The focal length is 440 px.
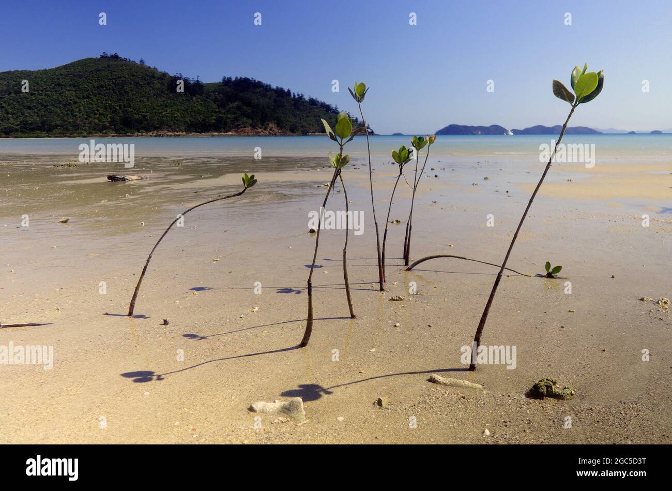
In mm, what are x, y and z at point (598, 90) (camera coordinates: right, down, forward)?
(1535, -904, 2596)

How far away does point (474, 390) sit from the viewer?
3.04 meters

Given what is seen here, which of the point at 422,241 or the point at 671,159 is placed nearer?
the point at 422,241

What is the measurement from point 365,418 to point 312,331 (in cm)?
137

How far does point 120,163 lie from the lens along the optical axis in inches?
947

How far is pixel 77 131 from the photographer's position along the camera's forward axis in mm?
72938

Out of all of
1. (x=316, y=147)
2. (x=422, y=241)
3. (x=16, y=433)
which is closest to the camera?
(x=16, y=433)

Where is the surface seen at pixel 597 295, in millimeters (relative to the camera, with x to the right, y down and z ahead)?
(2826, 541, 4789)

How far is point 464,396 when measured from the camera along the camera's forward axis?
296 centimetres

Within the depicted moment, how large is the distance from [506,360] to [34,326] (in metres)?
4.04

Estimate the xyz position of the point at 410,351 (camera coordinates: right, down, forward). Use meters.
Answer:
(0.61, 0.87, 3.63)

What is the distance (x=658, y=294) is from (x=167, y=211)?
29.3ft

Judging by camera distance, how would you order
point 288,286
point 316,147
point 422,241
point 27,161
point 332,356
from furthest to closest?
point 316,147 > point 27,161 > point 422,241 > point 288,286 > point 332,356

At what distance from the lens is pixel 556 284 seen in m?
5.17

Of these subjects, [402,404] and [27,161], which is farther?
[27,161]

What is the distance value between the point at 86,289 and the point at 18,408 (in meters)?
2.40

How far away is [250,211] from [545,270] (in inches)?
256

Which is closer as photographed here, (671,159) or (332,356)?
(332,356)

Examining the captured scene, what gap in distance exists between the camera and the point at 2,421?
8.41ft

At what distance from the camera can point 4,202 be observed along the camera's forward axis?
11.0 m

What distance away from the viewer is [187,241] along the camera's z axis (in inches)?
284

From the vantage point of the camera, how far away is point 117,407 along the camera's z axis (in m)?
2.76

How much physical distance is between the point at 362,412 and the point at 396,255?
13.0ft
